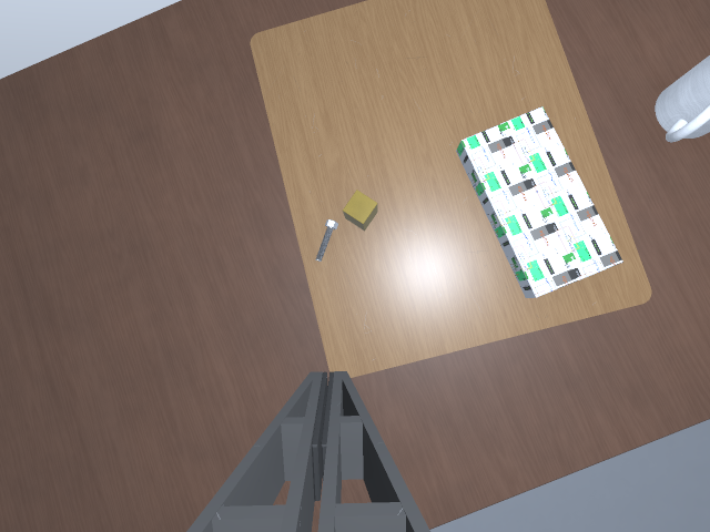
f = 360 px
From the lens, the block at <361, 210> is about thirty-eight centimetres away.
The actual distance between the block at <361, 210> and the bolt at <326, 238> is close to six centimetres.
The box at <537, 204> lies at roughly thirty-eight centimetres from the camera.
